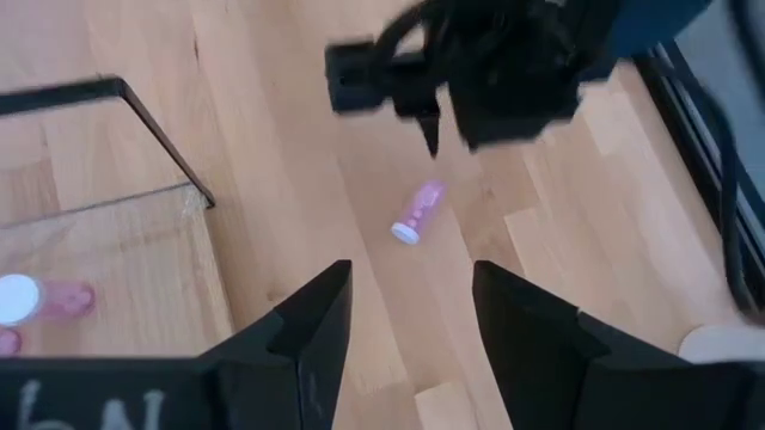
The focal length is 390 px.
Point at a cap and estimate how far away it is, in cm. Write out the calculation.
Position in the image: (19, 288)
Opposite edges: (20, 275), (20, 323)
Size in pixels = 323 − 275 = 48 px
Physical size ≈ 2.6 cm
Depth = focal length × physical size / size in pixels = 390 × 2.6 / 48 = 21.1 cm
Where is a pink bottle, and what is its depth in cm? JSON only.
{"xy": [410, 225], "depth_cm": 35.8}
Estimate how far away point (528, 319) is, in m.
0.08
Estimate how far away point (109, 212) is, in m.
0.29
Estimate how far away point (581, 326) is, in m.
0.07
